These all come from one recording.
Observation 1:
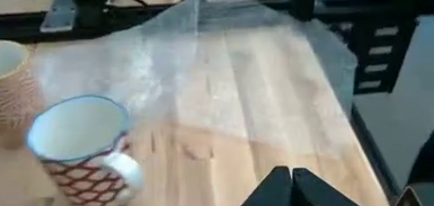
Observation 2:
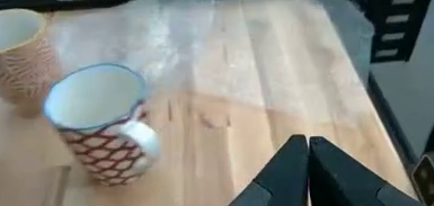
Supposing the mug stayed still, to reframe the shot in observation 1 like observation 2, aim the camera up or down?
Down

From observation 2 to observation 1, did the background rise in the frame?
No

